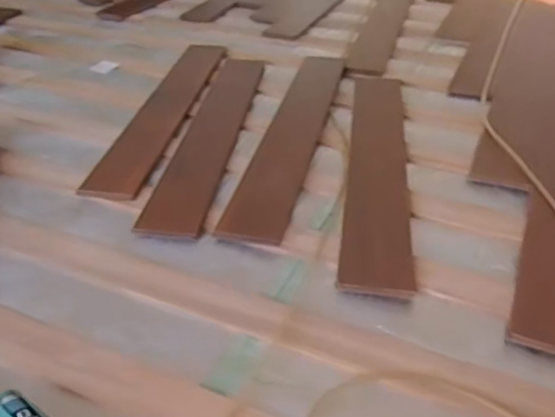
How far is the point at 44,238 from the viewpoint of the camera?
3.432ft

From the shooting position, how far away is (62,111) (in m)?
1.52

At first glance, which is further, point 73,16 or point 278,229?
point 73,16

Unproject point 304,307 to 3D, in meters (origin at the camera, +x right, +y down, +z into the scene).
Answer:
(0.044, 0.159, 0.940)

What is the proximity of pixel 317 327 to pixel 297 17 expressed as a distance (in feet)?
5.02

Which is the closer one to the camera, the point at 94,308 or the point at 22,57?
the point at 94,308

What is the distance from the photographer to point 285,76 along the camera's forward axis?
5.573ft

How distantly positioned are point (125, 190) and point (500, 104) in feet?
3.27

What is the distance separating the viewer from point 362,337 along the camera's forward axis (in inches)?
35.26

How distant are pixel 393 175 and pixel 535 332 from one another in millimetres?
447

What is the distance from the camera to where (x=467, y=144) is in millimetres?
1383

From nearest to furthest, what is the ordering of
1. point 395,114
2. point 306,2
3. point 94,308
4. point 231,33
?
1. point 94,308
2. point 395,114
3. point 231,33
4. point 306,2

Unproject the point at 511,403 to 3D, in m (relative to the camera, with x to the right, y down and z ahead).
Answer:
(0.316, 0.265, 0.803)

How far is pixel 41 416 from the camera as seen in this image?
71.2 cm

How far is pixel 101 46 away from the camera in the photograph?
6.125ft

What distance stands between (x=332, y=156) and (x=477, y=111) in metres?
0.43

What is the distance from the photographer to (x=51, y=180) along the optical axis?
1190 millimetres

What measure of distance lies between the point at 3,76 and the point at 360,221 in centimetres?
122.0

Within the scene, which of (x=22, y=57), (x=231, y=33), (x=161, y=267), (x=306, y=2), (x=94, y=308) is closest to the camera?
(x=94, y=308)

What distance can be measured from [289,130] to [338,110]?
175 mm

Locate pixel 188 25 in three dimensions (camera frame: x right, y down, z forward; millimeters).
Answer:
(-319, -654, 2104)

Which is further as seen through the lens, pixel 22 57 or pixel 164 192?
pixel 22 57

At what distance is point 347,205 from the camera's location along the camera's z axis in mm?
1154
